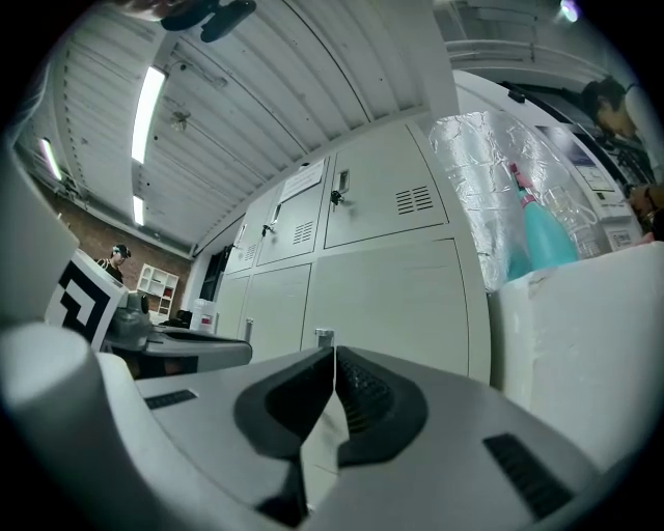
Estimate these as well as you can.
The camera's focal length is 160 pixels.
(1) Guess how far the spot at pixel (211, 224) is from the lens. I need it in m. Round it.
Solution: 2.8 metres.
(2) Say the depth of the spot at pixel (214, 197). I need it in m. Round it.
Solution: 2.1 metres.
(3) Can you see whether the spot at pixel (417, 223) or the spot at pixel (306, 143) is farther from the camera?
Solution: The spot at pixel (306, 143).
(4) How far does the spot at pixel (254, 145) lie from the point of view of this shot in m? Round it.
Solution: 1.4 metres.
